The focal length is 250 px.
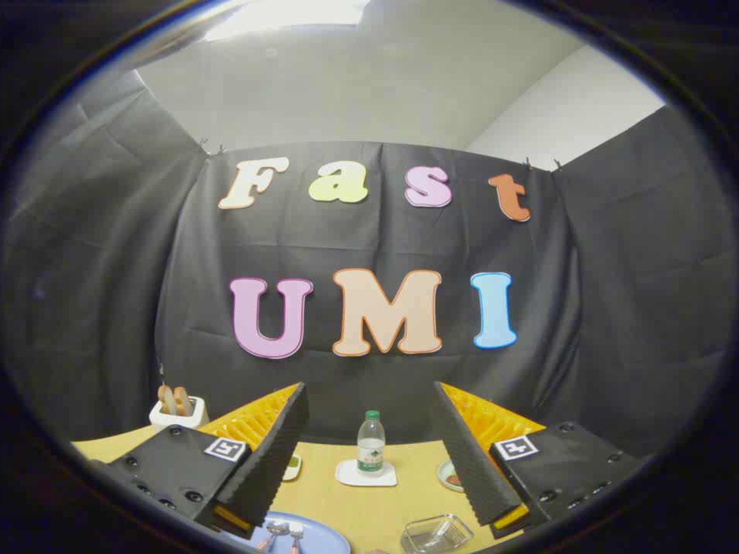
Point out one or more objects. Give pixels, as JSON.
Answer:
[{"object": "spoon", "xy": [277, 529]}, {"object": "white toaster", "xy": [179, 414]}, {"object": "small water bottle", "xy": [371, 444]}, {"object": "white coaster", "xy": [357, 478]}, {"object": "wire cutlery holder", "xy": [436, 534]}, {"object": "blue plate", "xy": [325, 536]}]

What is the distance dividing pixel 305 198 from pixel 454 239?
571 mm

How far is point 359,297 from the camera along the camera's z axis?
766mm

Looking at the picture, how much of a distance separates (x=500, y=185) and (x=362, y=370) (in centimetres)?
101.7

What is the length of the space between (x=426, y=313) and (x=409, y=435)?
0.452 meters

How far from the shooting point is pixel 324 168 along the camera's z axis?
946 mm

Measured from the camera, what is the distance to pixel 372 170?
3.094 feet

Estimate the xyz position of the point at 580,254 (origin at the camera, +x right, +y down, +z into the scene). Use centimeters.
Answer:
(88.8, -12.3, 78.4)

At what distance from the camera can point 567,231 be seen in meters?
0.833

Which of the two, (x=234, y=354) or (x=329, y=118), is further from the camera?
(x=329, y=118)

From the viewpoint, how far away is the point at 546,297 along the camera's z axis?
29.76 inches

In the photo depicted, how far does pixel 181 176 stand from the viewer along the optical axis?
909mm

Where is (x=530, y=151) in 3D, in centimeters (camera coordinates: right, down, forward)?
(106.9, -99.0, 122.9)

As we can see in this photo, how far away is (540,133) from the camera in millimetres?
1110

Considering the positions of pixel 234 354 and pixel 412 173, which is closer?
pixel 234 354

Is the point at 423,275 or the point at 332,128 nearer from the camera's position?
the point at 423,275

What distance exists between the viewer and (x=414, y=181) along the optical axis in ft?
3.045

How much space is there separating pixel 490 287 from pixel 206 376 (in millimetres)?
1033
